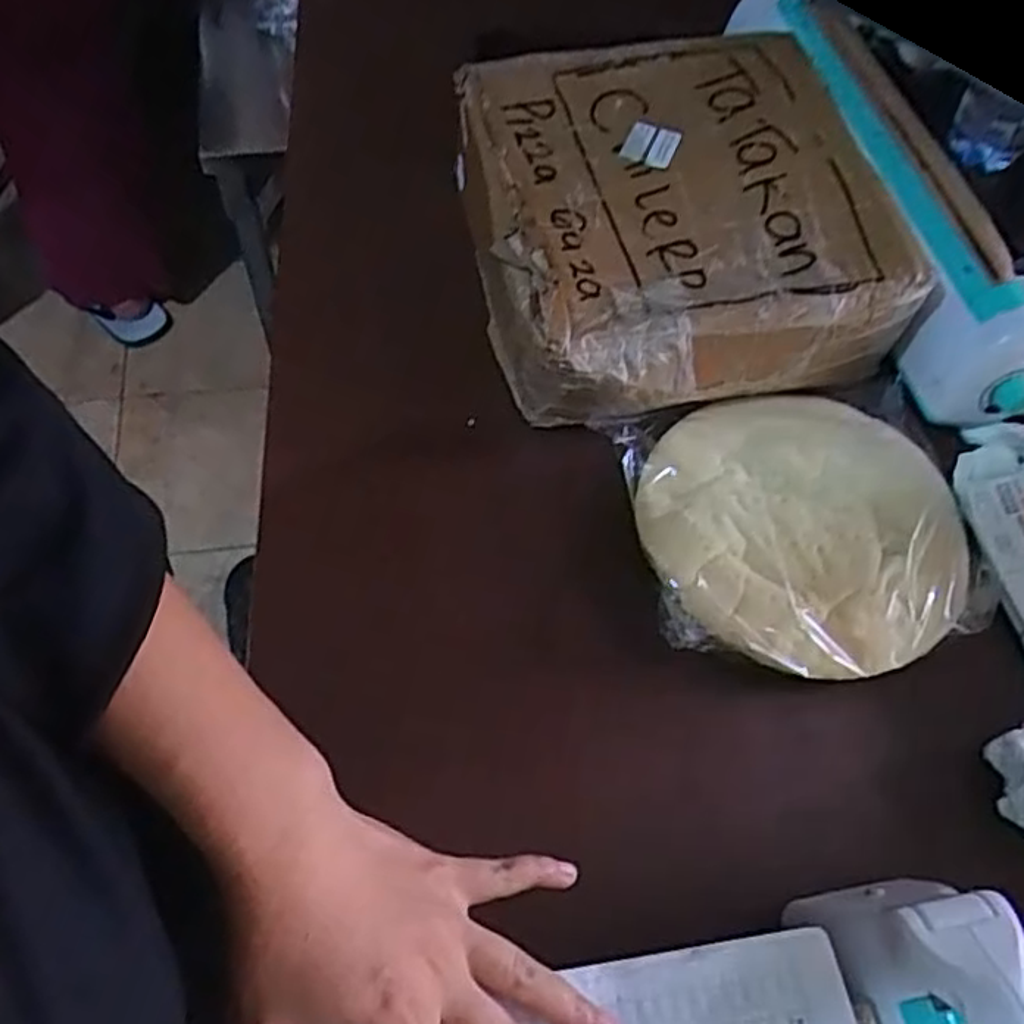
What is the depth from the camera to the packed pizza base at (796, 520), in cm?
54.1
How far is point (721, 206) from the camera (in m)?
0.565
